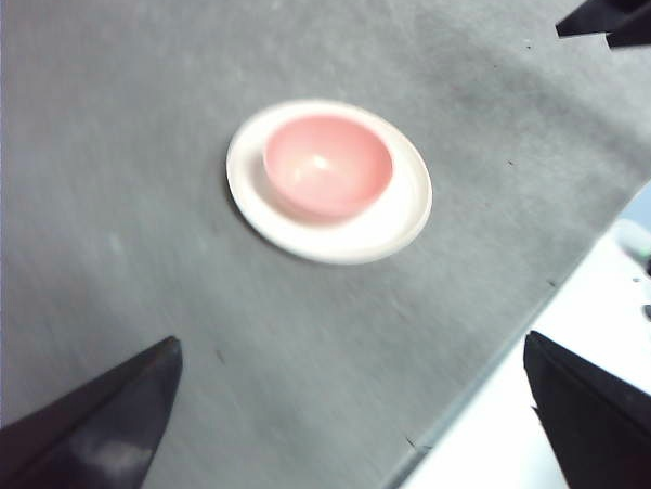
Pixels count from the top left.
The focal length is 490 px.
<question>What's the approach distance from the fingertips to the plate located at (x=406, y=208)?</question>
<answer>37.6 cm</answer>
<question>In this picture, the plate located at (x=406, y=208) is left of the gripper or right?</question>
<answer>right</answer>
<question>Does the bowl located at (x=327, y=164) lie left or right of the jaws?</question>
<answer>left</answer>
<question>How far should I advance the hand so its fingertips are level with the bowl located at (x=327, y=164)?</question>
<answer>39.4 cm</answer>
